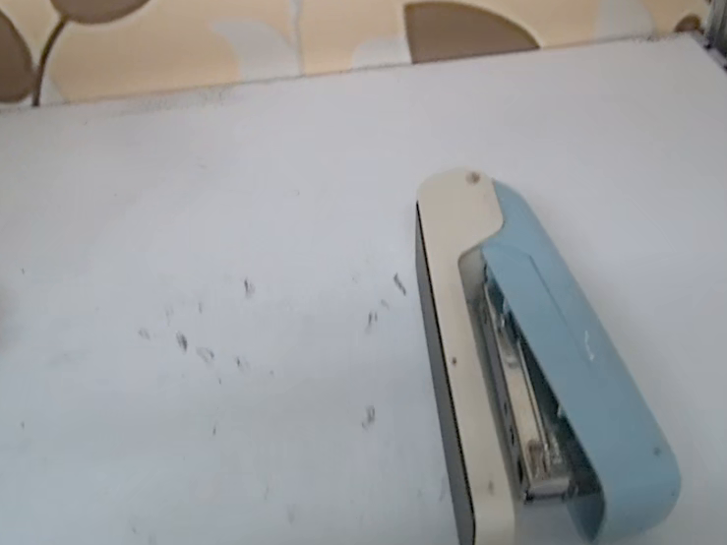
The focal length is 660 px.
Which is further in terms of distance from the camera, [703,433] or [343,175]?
[343,175]

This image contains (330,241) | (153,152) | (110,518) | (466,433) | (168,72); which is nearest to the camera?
(466,433)

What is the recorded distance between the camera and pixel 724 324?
0.878 feet

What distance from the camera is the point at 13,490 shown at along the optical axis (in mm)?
252

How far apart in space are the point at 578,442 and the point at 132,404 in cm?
17.3

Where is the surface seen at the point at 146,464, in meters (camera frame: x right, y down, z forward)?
(-0.079, 0.065, 0.253)

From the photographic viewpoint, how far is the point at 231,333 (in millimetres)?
294

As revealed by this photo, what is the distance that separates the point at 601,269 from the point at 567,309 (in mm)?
72

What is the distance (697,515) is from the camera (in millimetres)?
216

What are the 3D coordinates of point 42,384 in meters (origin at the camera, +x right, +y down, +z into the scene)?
(-0.132, 0.042, 0.285)

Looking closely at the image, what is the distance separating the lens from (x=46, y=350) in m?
0.298

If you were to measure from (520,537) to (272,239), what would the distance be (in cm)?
18.0

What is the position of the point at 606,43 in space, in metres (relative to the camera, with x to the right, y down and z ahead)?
(0.168, -0.148, 0.438)

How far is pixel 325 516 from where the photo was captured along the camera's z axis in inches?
9.10

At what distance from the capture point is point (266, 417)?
0.262 m

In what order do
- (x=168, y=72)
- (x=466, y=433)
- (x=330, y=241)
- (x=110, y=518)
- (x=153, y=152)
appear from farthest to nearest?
(x=168, y=72) > (x=153, y=152) > (x=330, y=241) > (x=110, y=518) > (x=466, y=433)

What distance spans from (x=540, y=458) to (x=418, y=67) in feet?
0.986

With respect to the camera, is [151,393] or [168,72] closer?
[151,393]

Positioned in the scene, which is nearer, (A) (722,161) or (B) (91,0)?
(A) (722,161)

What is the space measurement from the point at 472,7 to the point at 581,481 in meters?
0.348

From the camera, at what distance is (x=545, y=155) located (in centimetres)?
36.0

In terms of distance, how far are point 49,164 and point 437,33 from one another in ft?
0.884

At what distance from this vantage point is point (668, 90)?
1.287 feet
